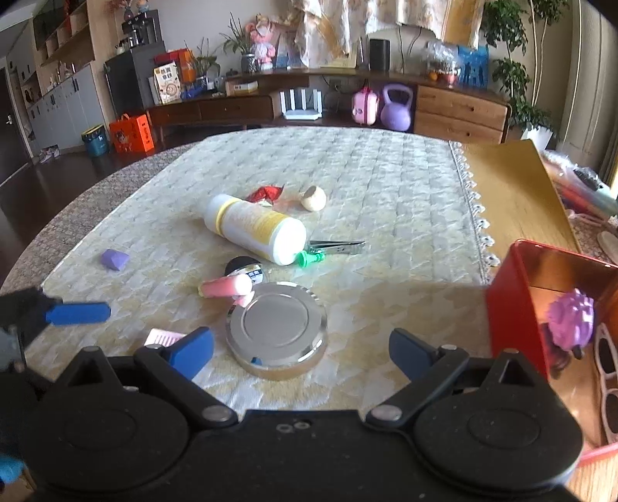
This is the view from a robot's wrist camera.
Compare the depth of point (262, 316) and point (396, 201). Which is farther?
point (396, 201)
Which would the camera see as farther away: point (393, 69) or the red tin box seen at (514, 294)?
point (393, 69)
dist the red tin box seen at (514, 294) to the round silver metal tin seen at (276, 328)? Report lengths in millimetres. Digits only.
181
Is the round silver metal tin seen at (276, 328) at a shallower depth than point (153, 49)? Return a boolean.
True
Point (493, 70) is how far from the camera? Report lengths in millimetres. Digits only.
1107
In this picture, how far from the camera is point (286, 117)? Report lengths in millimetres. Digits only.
1633
